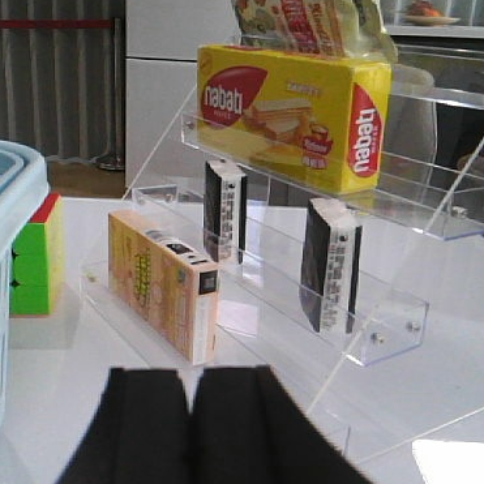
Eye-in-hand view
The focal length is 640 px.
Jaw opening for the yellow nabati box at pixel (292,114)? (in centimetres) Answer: 9.2 centimetres
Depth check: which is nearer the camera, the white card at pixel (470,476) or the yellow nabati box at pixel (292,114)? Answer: the white card
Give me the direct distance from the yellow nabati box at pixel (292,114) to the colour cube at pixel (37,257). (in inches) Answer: 9.8 inches
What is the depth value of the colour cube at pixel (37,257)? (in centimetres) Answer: 56.1 centimetres
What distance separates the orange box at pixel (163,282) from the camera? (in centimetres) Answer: 51.9 centimetres
